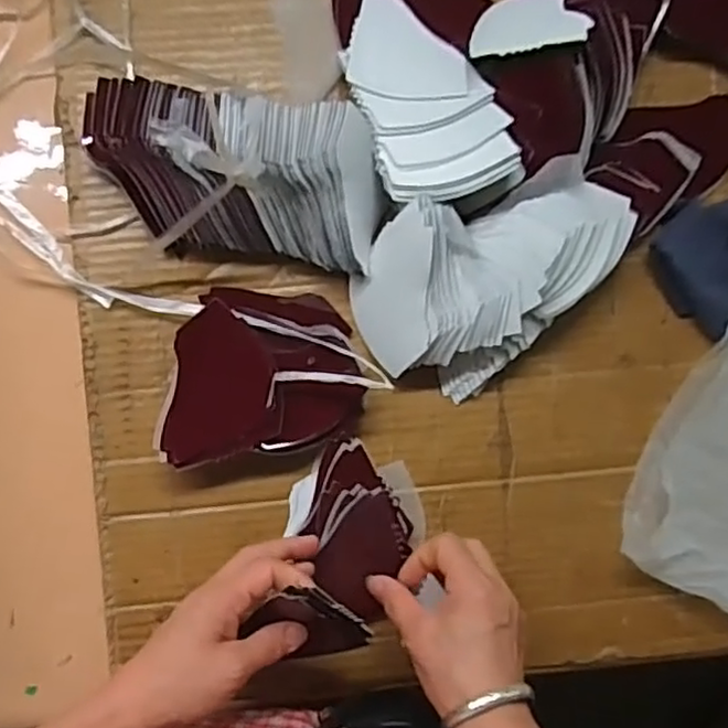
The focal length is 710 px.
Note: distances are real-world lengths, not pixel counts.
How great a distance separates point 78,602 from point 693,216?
508mm

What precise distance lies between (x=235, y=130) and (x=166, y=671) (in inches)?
12.63

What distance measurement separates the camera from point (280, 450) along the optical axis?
1.540 ft

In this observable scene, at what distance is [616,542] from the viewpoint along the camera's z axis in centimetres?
50.9

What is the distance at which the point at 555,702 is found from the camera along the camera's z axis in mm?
1274

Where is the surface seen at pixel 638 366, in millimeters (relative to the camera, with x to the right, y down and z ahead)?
(196, 6, 548)

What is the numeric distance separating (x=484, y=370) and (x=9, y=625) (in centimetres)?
37.2

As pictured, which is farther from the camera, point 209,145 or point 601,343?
point 601,343

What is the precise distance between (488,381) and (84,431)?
28.6cm

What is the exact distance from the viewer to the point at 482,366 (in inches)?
19.92

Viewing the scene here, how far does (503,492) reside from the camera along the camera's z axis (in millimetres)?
517

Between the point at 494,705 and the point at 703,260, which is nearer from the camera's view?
the point at 494,705

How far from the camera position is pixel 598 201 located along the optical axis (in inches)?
19.98

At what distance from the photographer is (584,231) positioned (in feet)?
1.627

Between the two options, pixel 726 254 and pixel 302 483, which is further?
pixel 726 254

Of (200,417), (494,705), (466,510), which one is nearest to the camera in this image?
(494,705)

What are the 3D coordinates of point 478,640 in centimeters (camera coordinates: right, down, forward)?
(6.4, 15.8, 39.9)

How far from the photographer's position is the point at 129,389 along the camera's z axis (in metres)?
0.483

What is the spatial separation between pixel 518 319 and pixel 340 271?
0.403 ft

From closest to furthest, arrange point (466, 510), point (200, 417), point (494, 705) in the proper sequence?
point (494, 705) < point (200, 417) < point (466, 510)

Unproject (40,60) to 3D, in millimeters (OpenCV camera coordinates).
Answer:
(-227, -209, 503)

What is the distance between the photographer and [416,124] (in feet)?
1.621

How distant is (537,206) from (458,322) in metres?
0.091
